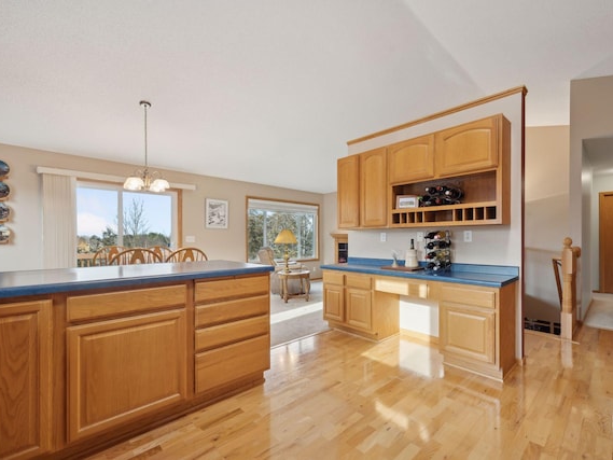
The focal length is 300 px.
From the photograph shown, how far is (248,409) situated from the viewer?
200 centimetres

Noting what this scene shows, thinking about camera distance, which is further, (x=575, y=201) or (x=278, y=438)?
(x=575, y=201)

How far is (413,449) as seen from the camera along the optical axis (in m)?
1.59

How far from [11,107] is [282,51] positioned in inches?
114

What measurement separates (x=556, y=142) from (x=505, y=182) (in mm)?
3200

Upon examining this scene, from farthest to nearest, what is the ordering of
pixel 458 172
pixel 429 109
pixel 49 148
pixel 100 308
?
pixel 49 148
pixel 429 109
pixel 458 172
pixel 100 308

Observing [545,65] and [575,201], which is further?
[575,201]

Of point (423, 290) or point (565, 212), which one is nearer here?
point (423, 290)

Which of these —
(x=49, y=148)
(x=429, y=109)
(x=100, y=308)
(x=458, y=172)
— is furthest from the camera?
(x=49, y=148)

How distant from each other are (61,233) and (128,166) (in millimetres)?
1426

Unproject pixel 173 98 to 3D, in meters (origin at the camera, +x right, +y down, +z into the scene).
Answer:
(-1.38, -1.37, 3.15)

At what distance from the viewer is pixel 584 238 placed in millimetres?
3903

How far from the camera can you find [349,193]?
3.79 m

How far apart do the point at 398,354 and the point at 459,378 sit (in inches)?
24.3

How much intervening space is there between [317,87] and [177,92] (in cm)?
141

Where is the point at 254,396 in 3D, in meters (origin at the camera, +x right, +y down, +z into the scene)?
(-0.37, 1.20, 2.16)

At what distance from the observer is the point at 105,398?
5.33ft

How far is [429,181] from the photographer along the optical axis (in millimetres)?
3243

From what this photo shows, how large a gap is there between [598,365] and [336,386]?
231 centimetres

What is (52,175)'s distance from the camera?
14.0 ft

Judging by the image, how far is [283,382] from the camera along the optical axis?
2.36m

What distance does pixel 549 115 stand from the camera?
13.9 ft

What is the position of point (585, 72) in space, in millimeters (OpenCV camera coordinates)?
(2975, -1676, 3108)
